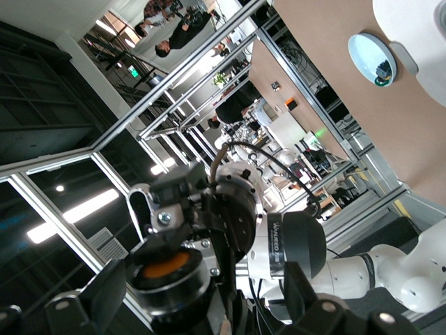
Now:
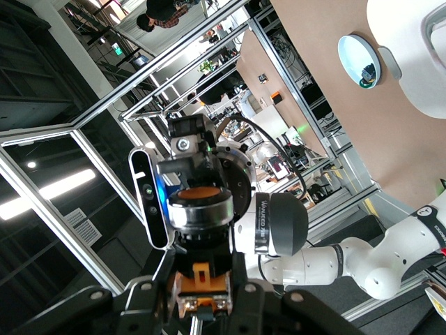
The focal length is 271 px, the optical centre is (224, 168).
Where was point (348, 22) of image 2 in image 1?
[356, 21]
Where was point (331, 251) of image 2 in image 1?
[359, 261]
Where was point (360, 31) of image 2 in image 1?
[370, 28]
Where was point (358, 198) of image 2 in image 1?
[387, 200]
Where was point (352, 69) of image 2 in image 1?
[365, 68]
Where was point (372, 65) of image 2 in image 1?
[386, 62]
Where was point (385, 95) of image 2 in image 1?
[403, 92]
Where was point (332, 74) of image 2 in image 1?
[345, 75]
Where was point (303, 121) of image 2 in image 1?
[320, 125]
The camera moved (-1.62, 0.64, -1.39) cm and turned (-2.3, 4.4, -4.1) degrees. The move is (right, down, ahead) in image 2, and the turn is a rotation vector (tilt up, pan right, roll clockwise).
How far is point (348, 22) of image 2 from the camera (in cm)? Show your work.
Same point in image 1: (356, 21)
Lens distortion: small
With the camera's turn undone = (356, 21) rotated by (2.3, -4.4, 4.1) degrees = (344, 21)
Parallax in x = 344 - 348 = -4 px, too small to triangulate
Estimated depth ≈ 79.6 cm
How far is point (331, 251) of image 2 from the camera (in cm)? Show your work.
Same point in image 1: (359, 261)
Lens distortion: small
With the camera's turn undone = (359, 261) rotated by (2.3, -4.4, 4.1) degrees = (326, 254)
Parallax in x = 326 - 331 = -5 px, too small to triangulate
Estimated depth ≈ 83.0 cm
